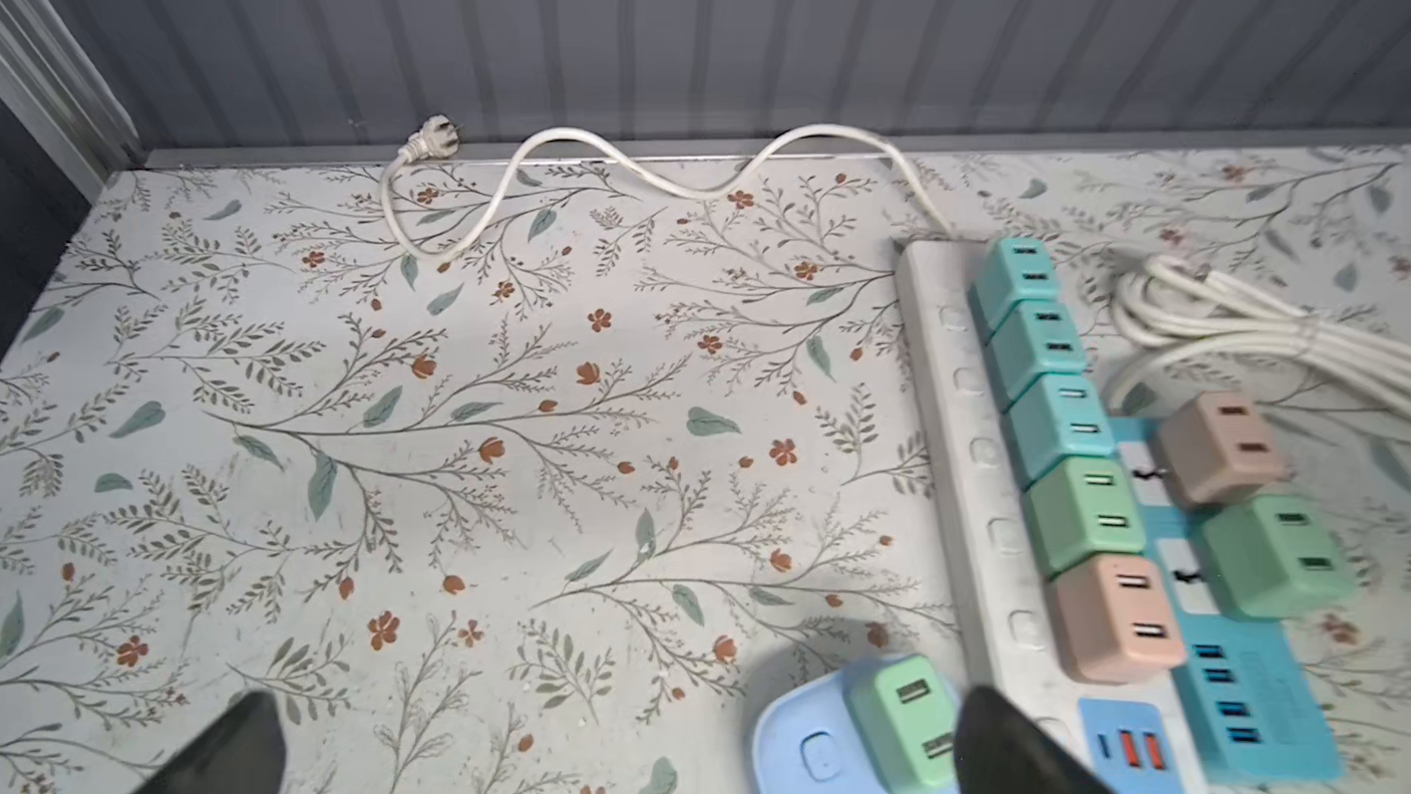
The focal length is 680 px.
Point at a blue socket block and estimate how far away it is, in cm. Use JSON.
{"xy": [1060, 424], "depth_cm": 32.1}
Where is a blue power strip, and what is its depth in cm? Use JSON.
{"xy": [1261, 729], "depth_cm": 28.9}
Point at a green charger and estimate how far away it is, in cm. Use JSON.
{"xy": [900, 700], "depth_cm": 25.9}
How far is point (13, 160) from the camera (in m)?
0.503
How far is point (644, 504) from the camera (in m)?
0.381
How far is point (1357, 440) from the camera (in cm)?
39.4
